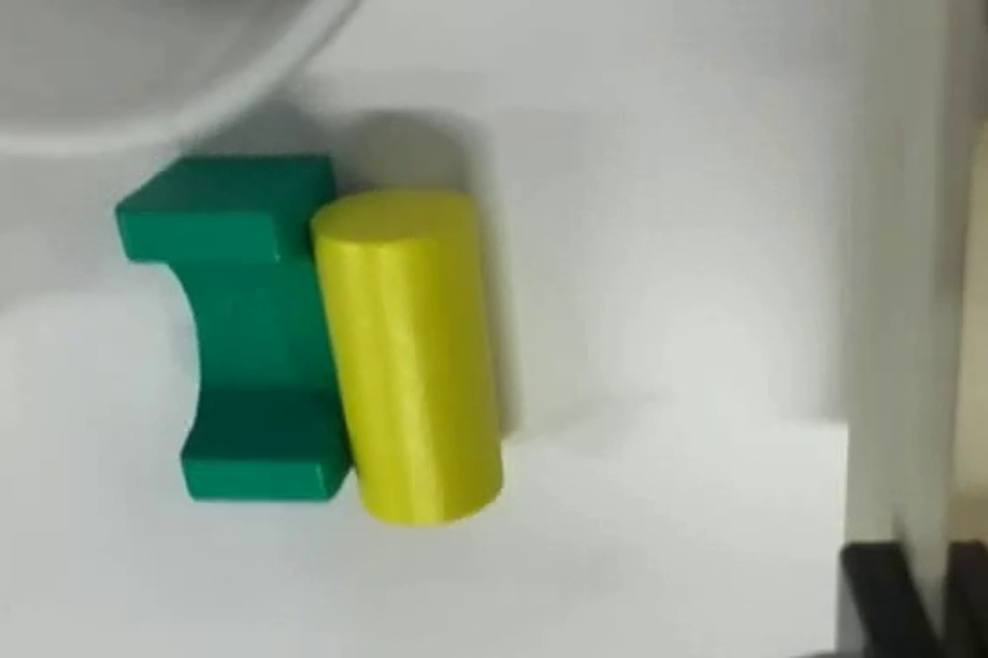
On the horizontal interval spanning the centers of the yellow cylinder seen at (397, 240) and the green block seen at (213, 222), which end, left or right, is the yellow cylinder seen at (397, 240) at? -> right
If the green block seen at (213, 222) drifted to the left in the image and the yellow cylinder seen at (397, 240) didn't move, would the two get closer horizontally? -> no
